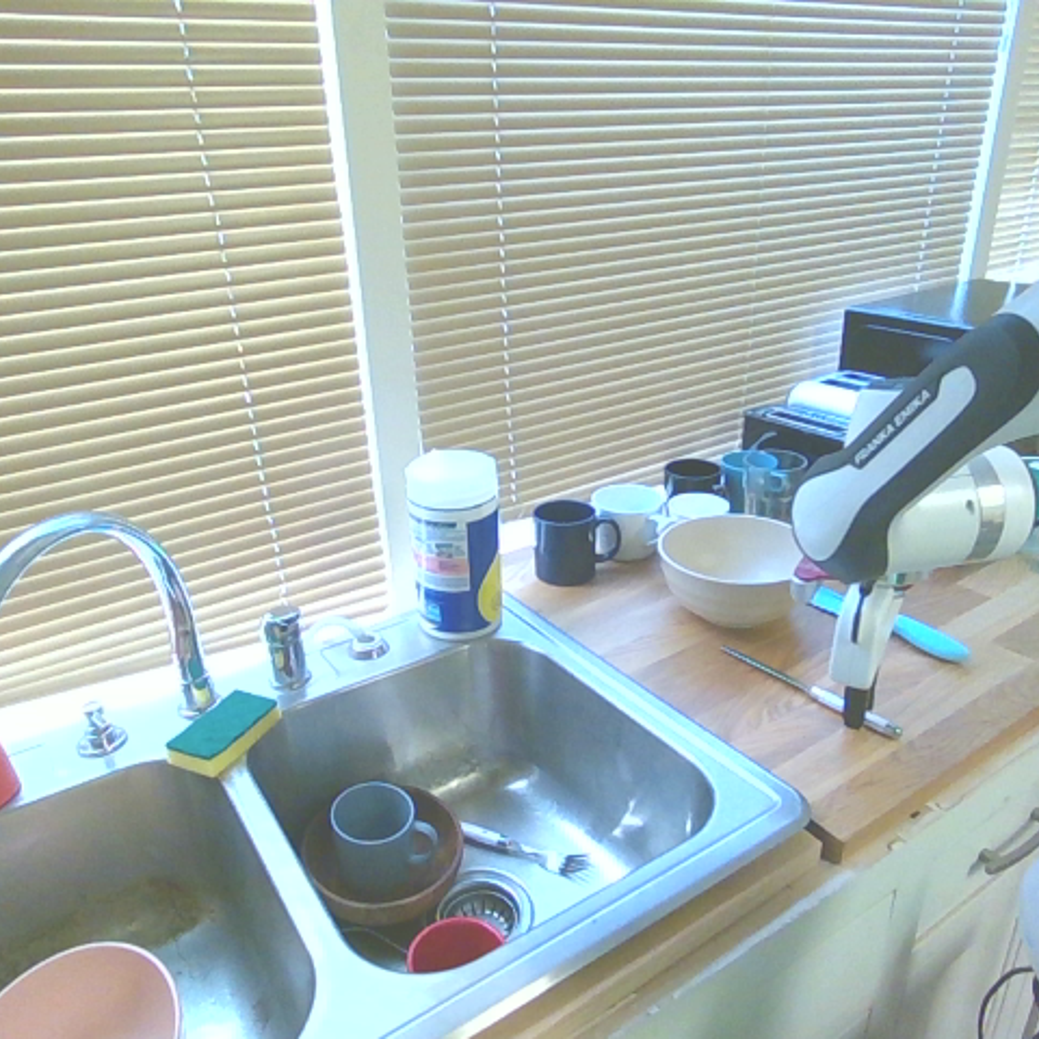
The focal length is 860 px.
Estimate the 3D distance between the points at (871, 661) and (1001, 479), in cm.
18.7
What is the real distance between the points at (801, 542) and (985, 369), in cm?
20.2
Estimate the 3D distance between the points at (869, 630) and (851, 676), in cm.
4.6
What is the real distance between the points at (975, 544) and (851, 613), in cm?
12.5
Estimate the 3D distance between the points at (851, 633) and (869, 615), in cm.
2.1
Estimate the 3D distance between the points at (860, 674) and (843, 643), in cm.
3.0
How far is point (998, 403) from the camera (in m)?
0.496
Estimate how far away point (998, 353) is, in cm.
49.2
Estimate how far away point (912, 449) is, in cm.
55.7
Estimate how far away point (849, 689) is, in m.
0.820
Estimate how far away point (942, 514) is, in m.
0.623
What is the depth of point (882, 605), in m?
0.734
